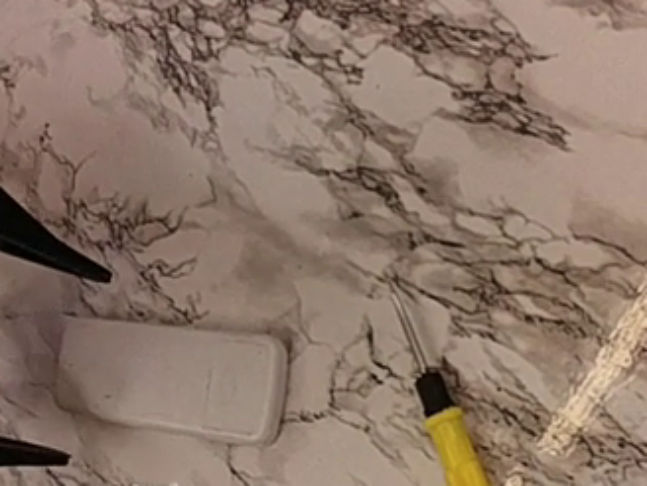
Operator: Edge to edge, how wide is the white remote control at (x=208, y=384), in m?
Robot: Roughly 0.054 m.
